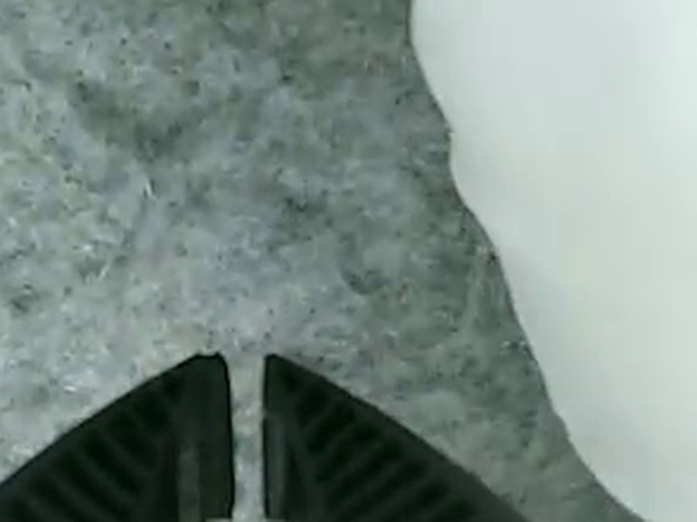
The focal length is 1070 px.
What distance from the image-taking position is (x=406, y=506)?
0.105 m

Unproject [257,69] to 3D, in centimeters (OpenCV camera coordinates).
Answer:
(-1.4, -2.8, 15.8)

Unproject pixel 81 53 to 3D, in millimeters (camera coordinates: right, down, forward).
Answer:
(-39, -31, 155)

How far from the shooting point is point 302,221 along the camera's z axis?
17.0cm

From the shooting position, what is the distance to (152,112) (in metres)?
0.160

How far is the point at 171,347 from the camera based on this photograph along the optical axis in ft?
0.588

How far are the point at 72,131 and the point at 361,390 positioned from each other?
0.216ft

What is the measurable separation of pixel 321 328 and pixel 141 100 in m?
0.049

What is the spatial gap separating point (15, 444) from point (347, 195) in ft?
0.243

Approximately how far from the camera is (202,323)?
17.7cm

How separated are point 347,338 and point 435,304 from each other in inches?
0.62

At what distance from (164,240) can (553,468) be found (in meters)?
0.081

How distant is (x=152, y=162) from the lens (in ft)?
0.536

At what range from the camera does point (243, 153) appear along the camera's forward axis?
0.538 ft

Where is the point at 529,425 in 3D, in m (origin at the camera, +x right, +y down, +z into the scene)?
(0.032, 0.029, 0.191)

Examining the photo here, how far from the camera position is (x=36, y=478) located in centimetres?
10.6

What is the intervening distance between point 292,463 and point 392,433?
11 mm

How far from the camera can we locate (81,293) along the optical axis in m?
0.173
